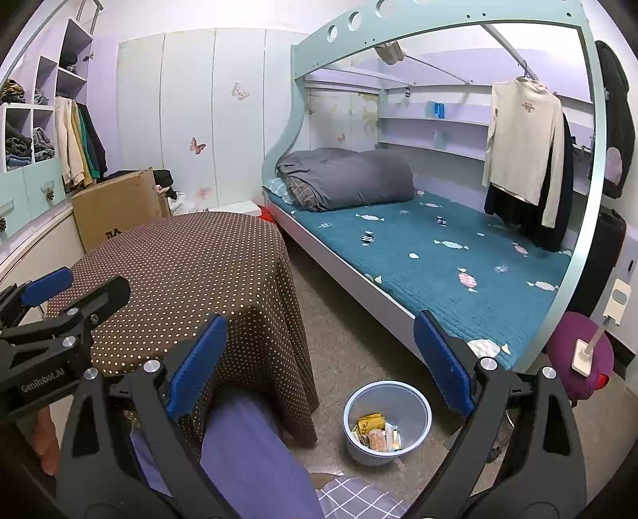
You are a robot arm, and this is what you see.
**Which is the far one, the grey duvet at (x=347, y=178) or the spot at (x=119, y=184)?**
the grey duvet at (x=347, y=178)

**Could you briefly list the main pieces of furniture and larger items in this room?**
Bed, cloth-covered table, stool, shelves, cardboard box, bin

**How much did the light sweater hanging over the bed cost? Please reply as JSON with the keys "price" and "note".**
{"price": null, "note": "The photo doesn't show what the sweater cost, so I can't tell."}

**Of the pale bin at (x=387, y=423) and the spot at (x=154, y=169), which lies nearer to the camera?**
the pale bin at (x=387, y=423)

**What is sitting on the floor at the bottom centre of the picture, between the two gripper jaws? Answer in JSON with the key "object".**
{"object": "a small round waste bin with some trash in it"}

